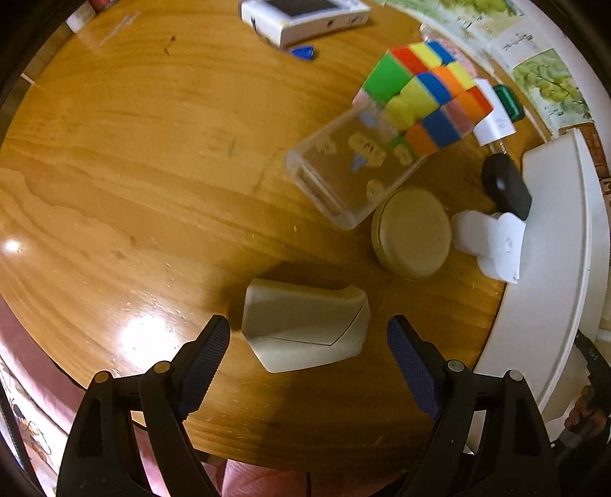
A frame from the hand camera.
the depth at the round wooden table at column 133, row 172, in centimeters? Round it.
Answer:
11 centimeters
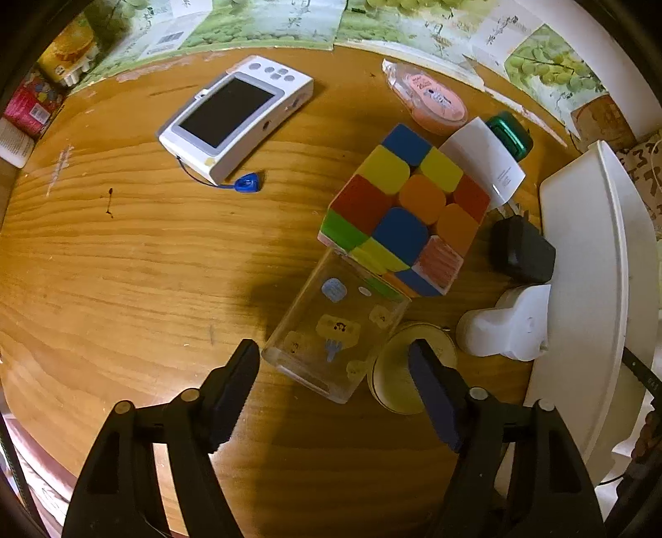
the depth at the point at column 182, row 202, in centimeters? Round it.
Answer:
13 centimeters
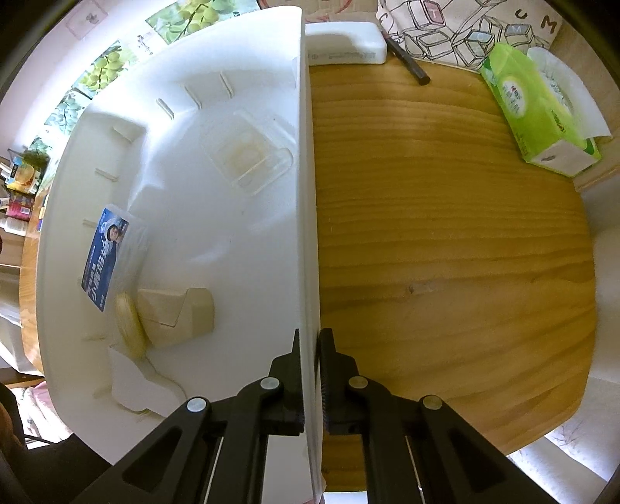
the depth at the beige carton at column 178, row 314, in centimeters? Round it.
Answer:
13 centimeters
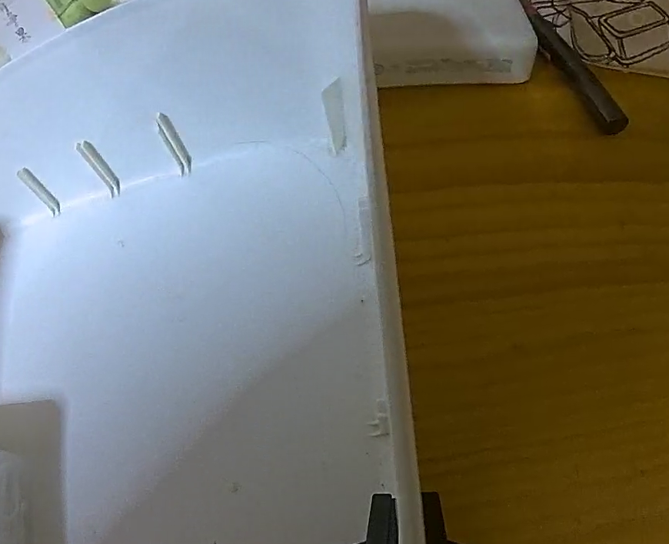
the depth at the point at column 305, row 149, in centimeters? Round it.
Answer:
20 centimeters
